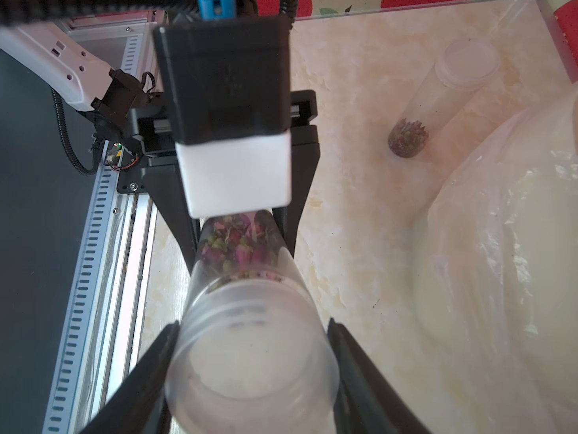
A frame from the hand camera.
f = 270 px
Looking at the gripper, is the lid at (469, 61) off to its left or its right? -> Right!
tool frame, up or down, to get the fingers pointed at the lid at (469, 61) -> Up.
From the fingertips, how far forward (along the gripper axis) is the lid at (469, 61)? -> 24.7 cm forward.
